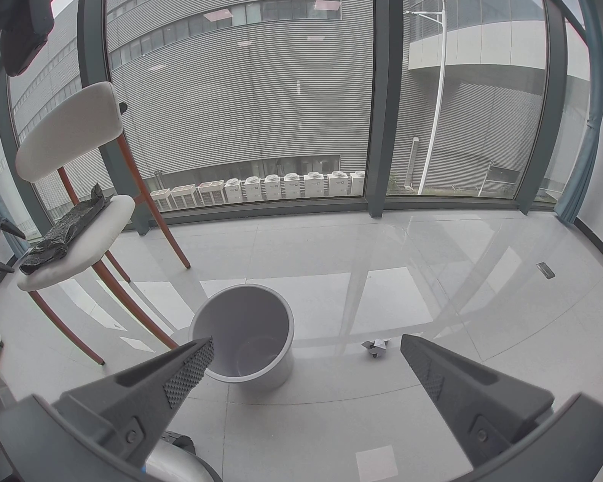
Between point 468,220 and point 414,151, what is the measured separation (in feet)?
1.946

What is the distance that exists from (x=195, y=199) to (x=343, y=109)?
39.18 inches

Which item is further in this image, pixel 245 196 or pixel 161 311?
pixel 245 196

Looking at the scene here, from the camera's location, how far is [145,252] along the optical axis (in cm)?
89.6

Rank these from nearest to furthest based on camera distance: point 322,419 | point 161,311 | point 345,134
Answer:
point 322,419 < point 161,311 < point 345,134

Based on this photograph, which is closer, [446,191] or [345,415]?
[345,415]

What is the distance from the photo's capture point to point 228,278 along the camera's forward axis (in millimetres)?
770

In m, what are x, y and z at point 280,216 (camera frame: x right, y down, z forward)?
(-0.119, -0.142, 1.116)

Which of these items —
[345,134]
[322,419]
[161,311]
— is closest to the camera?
[322,419]

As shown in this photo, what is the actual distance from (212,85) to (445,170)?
4.848 ft

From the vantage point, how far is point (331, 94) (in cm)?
84.2

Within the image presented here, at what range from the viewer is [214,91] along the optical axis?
2.595 feet

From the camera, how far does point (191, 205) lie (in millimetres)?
1147

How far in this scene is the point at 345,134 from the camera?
0.966 metres

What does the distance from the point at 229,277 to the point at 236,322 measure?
27.7 centimetres

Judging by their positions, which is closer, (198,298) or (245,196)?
(198,298)

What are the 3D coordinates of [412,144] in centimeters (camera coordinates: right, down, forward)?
(65.9, -57.5, 99.5)

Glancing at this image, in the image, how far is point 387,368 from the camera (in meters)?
0.487

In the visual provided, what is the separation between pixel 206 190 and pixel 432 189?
4.843ft

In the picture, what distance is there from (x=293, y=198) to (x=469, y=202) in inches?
49.81

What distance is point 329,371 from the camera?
49.6 centimetres

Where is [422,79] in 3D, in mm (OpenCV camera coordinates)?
(656, -884, 772)

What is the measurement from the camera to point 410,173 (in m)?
1.105
